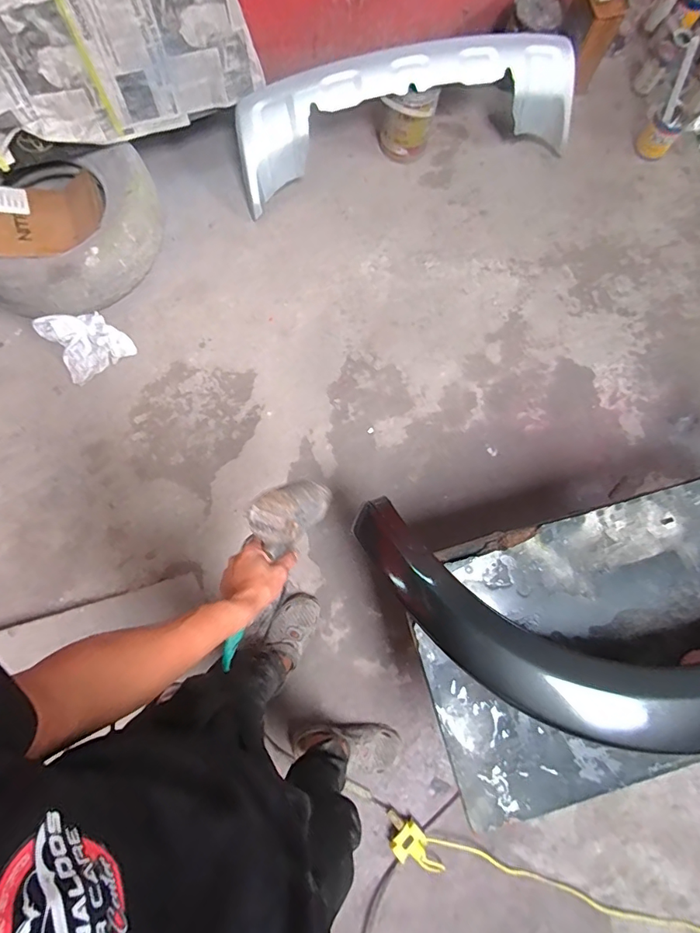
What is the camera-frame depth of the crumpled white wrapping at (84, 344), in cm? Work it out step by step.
Edge pixels: (35, 318), (84, 384)
Actual size parallel to the image plane ≈ 23.9 cm
Apparent size = √((84 - 35)² + (384 - 318)²) = 82 px
Focal length ≈ 460 px
Depth = focal length × actual size / apparent size = 460 × 23.9 / 82 = 134.1 cm
